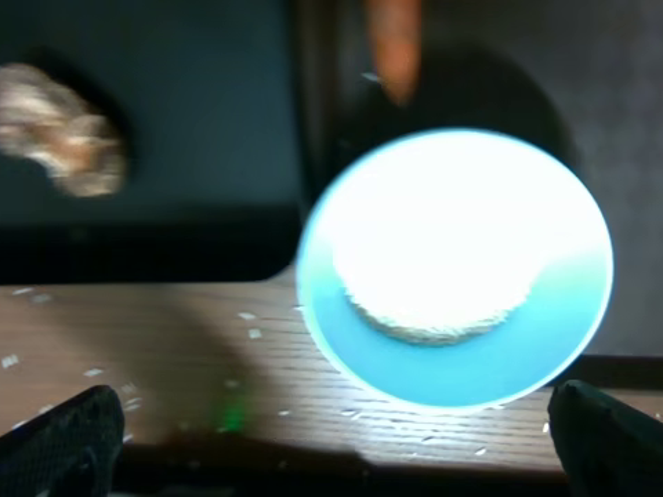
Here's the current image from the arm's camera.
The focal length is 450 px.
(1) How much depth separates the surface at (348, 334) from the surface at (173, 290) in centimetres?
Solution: approx. 4.0 centimetres
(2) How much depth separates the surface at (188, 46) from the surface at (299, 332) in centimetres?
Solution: approx. 4.6 centimetres
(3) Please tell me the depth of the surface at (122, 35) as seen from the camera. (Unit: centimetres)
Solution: approx. 20.1 centimetres
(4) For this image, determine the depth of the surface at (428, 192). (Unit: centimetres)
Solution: approx. 20.8 centimetres
